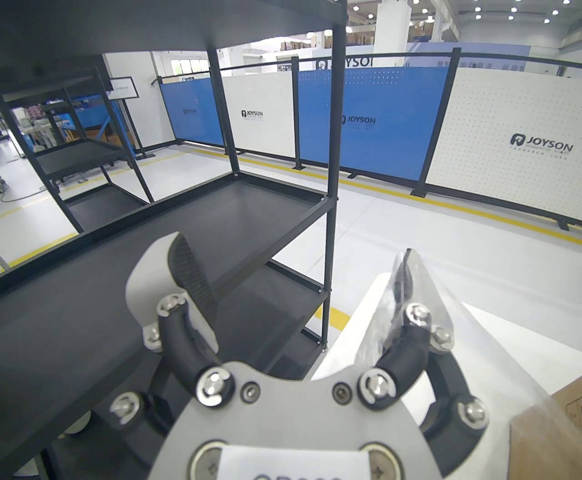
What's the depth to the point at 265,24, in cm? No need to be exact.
The depth is 33 centimetres.

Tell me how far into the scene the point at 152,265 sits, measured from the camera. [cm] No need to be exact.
Roughly 8 centimetres.

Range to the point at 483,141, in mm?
Close to 1643 millimetres.

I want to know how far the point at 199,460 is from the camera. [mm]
46 millimetres.

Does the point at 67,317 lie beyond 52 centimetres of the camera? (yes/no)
no

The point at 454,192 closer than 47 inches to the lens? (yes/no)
no

